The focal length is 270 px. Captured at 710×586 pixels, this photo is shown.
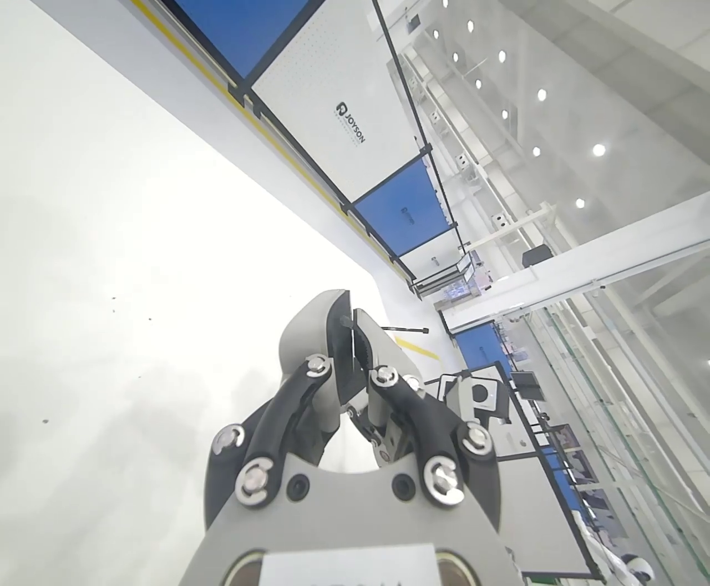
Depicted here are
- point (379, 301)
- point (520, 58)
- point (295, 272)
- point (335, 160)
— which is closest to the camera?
point (295, 272)

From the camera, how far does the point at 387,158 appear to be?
7.361ft

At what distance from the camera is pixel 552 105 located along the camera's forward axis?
370.9 cm

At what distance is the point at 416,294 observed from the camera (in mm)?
3849

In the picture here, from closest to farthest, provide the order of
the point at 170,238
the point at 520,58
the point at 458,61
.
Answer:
1. the point at 170,238
2. the point at 520,58
3. the point at 458,61

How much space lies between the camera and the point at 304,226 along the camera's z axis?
54.0 centimetres

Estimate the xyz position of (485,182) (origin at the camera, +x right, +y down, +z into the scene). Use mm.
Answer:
(2773, -2646, 5136)

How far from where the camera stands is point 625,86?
268.9 cm

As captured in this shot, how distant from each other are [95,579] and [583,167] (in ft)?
18.182

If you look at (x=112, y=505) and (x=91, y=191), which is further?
(x=91, y=191)

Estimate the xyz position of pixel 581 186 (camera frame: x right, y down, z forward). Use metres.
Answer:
(3.582, -1.930, 3.822)

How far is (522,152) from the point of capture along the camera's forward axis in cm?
470.8

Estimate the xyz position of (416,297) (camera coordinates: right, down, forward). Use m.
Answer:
(0.994, -0.186, 3.807)

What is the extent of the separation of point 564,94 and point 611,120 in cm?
86.1

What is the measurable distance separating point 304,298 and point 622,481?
6292mm

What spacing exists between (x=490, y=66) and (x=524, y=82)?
0.915m

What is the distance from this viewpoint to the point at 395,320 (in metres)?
2.617

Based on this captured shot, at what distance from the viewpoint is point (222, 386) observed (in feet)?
0.821

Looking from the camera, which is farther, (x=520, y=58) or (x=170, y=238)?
(x=520, y=58)

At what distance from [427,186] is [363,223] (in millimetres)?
774

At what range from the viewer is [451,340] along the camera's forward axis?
422.6 centimetres

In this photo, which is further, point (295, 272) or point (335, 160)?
point (335, 160)

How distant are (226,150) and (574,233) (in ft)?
17.585
